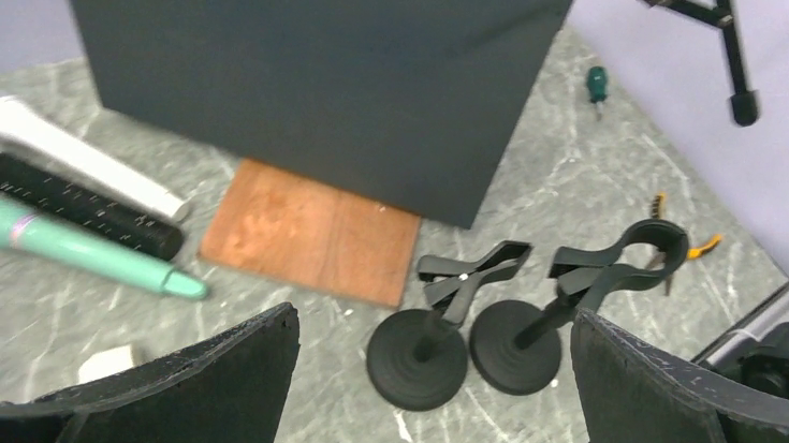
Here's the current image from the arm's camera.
Operator: 35 cm forward along the gripper axis — would that still leave it short of the small black tripod stand at (516, 345)?
Robot: No.
Operator: How far must I translate sideways so my jaws align with the small black tripod stand at (516, 345)? Tell me briefly.
Robot: Something like 7.4 cm to the right.
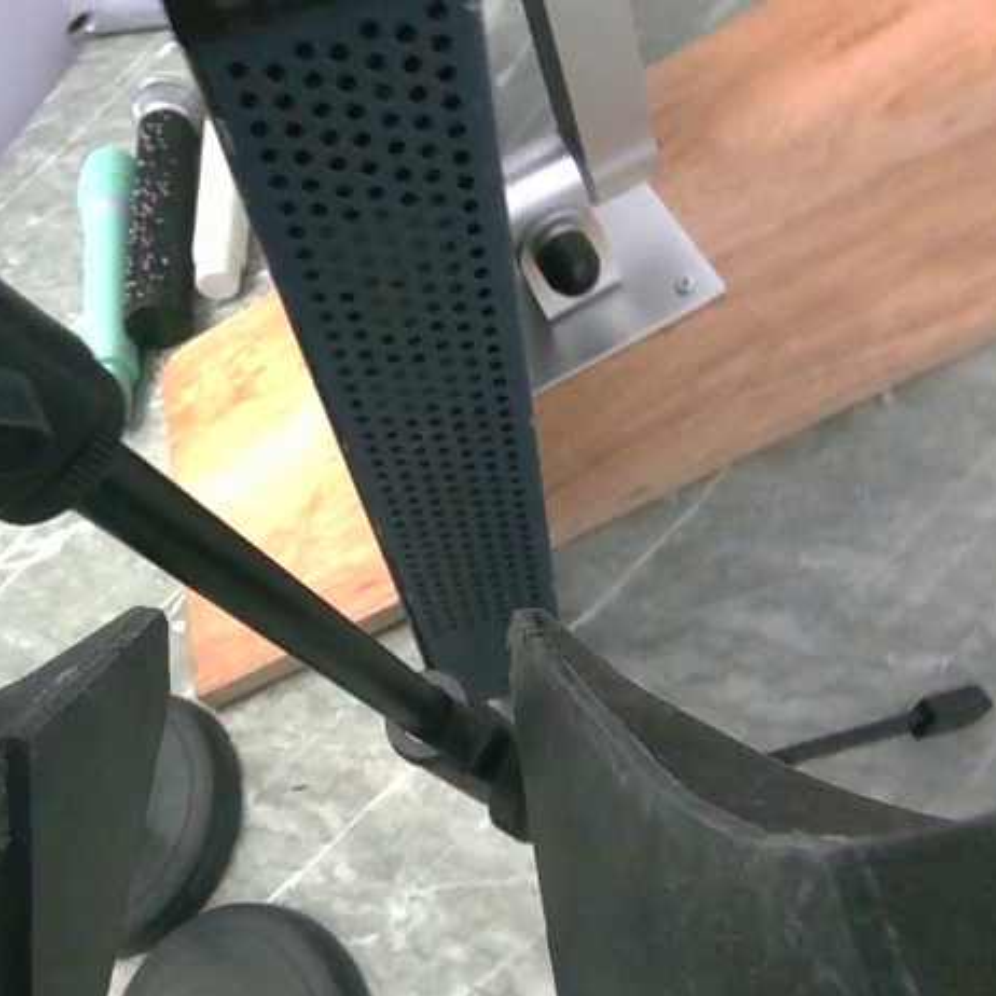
Operator: 10 cm forward along the gripper axis — would that still leave it short of the grey bracket?
Robot: Yes.
Operator: How far must I translate sideways so my jaws align with the grey bracket? Tell me briefly.
Robot: Something like 8.6 cm to the right.
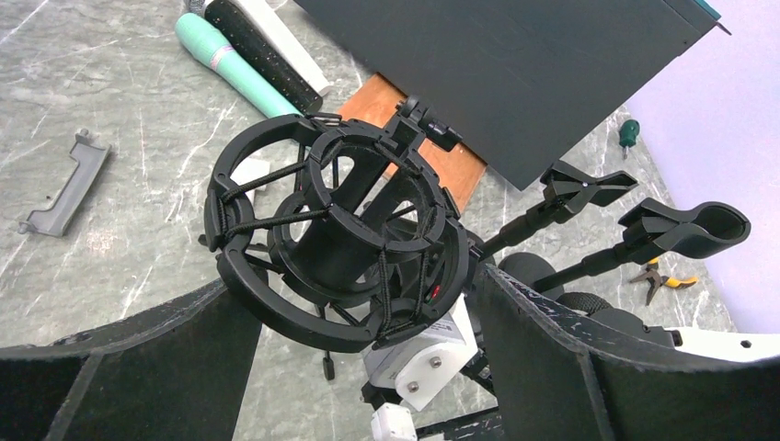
Operator: 40 cm forward along the gripper axis — would that still leave it short of the grey bracket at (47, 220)?
Robot: No.
Operator: How far must I translate sideways so my jaws align with the grey bracket? Tell me briefly.
Robot: Something like 31.4 cm to the left.
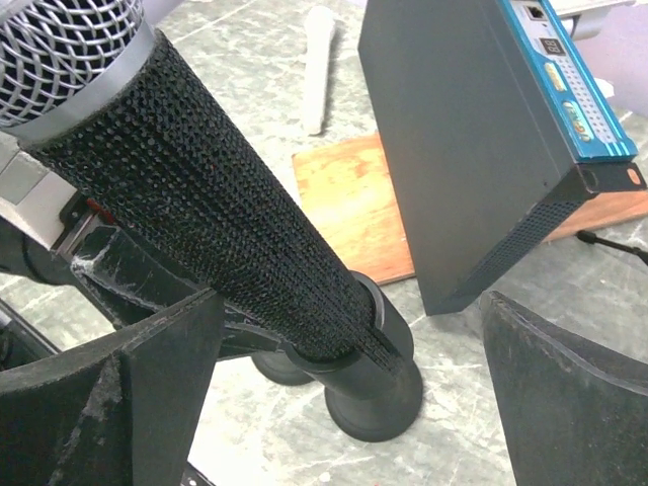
Operator: How far must I translate sideways so my jaws align with the microphone at (56, 71)? Tell me briefly.
Robot: Something like 4.8 cm to the left.
